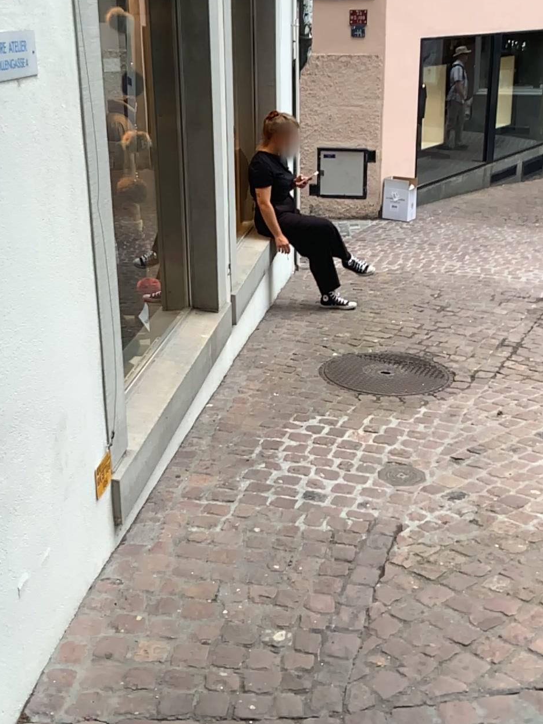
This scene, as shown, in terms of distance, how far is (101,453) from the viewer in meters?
3.07

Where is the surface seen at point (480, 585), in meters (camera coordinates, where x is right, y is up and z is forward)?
(0.66, -0.70, 2.94)

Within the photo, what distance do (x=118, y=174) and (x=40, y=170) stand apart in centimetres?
177

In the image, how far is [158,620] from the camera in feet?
9.21

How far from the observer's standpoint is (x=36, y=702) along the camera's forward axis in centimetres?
246

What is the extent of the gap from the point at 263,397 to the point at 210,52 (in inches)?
66.2

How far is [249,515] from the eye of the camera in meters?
3.45

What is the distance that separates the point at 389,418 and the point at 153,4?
7.18 feet

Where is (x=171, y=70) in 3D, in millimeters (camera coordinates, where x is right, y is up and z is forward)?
(-467, 1355, 4261)

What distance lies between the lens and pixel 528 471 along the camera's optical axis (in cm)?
372

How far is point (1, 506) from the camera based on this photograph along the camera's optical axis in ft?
7.31

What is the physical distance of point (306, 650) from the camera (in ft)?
8.79

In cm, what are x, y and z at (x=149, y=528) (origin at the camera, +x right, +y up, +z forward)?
(-43, -59, 334)

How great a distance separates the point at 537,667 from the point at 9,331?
5.39ft

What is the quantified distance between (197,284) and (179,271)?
0.38 feet

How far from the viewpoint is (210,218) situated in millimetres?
4623

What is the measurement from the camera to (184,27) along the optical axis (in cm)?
422

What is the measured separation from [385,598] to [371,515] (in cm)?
56
